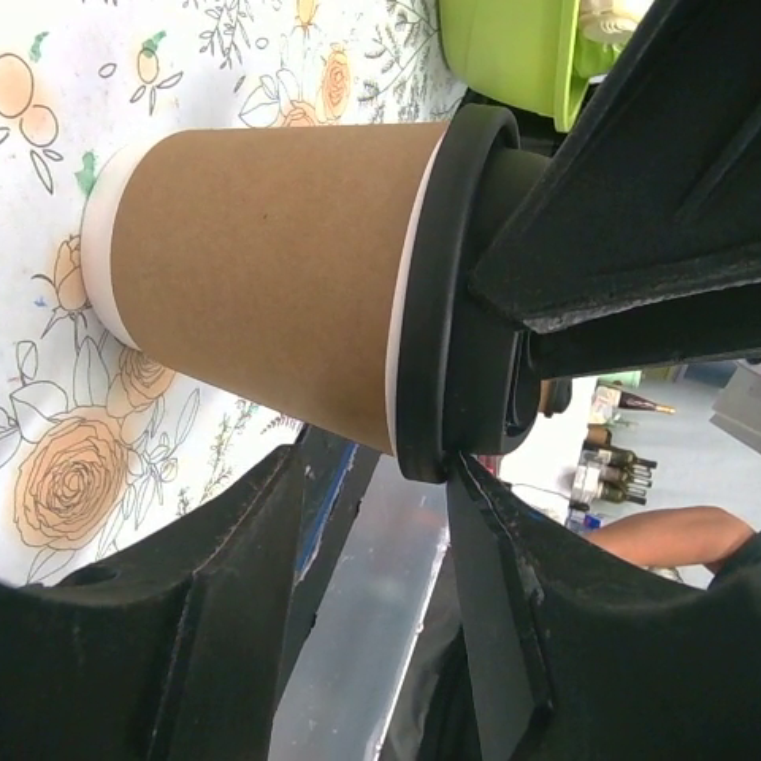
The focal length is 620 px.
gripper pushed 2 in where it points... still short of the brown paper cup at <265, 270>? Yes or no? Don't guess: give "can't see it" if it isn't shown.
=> No
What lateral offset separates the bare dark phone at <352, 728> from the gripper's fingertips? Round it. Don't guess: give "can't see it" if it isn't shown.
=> can't see it
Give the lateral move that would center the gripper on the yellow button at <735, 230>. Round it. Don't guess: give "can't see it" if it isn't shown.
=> can't see it
